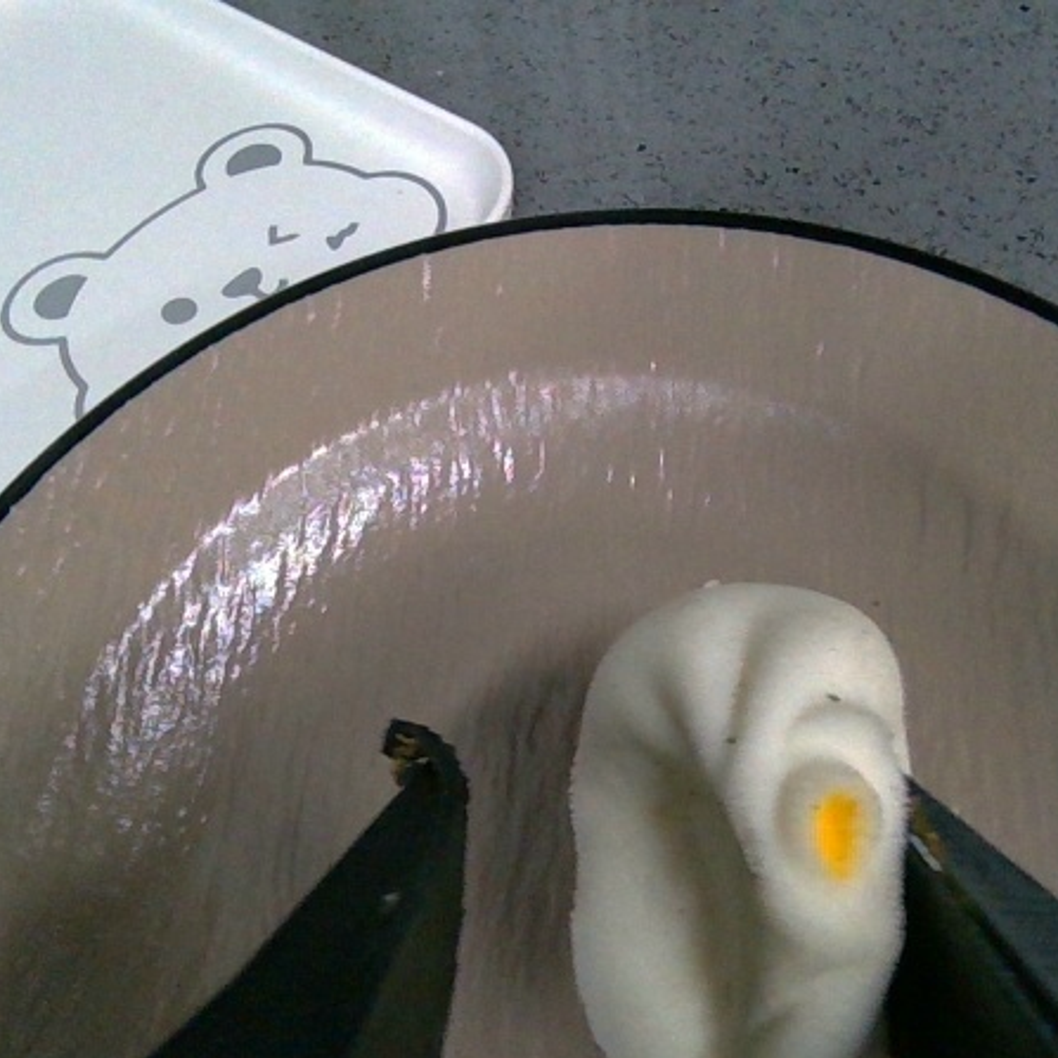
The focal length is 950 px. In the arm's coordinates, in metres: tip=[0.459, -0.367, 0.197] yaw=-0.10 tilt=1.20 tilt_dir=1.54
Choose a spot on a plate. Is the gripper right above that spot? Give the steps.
Plate: at (403, 491)
Going straight down, the gripper lands at: (640, 780)
Offset right in the picture ≈ -0.040 m
Offset up in the picture ≈ 0.068 m
Picture right, in the arm's axes = (cos(yaw), sin(yaw)) = (cos(-0.10), sin(-0.10)) = (0.995, -0.100)
Picture up, in the arm's axes = (-sin(yaw), cos(yaw)) = (0.100, 0.995)
Move = offset right * picture right + offset up * picture up = -0.040 * (0.995, -0.100) + 0.068 * (0.100, 0.995) = (-0.033, 0.072) m
Goal = tip + move = (0.459, -0.367) + (-0.033, 0.072) = (0.426, -0.295) m
Distance to move = sqrt((-0.033)^2 + 0.072^2) = 0.079 m
Lined up (within 0.02 m)? 0.079 >= 0.02, so no
